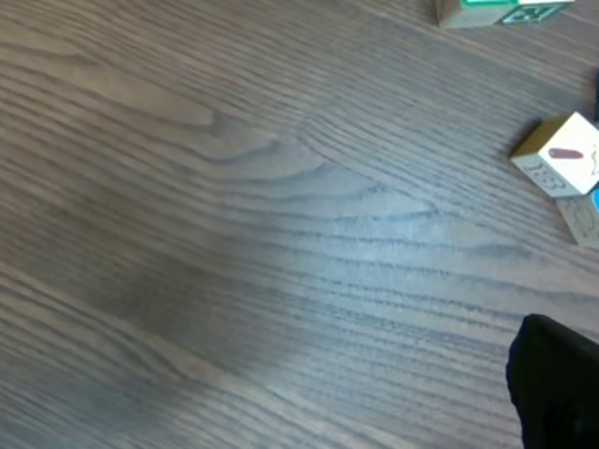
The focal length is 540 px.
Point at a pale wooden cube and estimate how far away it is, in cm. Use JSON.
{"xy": [566, 154], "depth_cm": 26.5}
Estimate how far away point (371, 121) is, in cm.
29.8
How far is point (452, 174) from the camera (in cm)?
29.4
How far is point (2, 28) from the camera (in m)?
0.308
